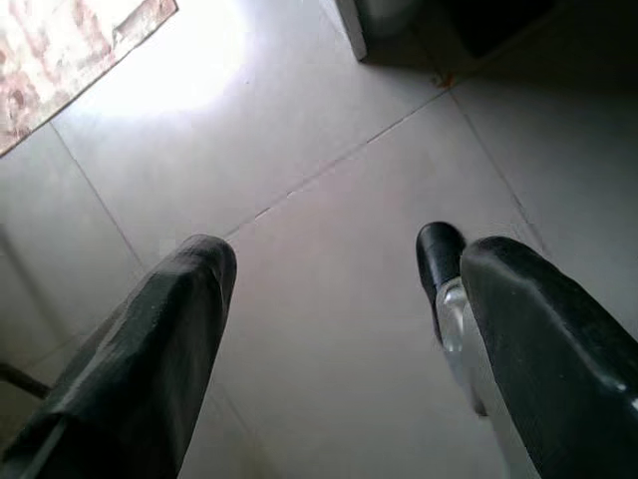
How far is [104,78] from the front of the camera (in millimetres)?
673

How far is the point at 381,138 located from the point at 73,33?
0.54 m

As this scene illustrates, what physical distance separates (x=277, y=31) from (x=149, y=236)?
39.7cm

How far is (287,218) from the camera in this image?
2.117 feet

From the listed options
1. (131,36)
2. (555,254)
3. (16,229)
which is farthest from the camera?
(16,229)

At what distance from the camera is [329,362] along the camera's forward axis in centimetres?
66.6

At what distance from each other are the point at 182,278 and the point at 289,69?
59.8 centimetres

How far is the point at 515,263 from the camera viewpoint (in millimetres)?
78

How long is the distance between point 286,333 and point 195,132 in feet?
1.18

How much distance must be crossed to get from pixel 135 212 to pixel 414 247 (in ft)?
1.56

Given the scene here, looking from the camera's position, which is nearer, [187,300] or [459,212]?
[187,300]

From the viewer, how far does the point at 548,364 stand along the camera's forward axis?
69 mm

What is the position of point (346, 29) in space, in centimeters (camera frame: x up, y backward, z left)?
(24.3, -46.7, -2.8)

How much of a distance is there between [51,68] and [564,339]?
2.824 ft

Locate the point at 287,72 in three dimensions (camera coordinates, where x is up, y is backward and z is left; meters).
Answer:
(0.252, -0.610, 0.052)

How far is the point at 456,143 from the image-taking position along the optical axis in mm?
581

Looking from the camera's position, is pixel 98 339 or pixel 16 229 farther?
pixel 16 229

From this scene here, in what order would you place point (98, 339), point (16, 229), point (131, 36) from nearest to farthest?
point (98, 339) → point (131, 36) → point (16, 229)

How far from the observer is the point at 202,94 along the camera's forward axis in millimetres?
642

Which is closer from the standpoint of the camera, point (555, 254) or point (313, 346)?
point (555, 254)

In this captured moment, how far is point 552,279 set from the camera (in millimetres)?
71

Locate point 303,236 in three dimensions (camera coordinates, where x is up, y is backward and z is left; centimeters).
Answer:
(0.6, -64.4, 2.9)

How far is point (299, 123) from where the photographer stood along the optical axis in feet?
2.03
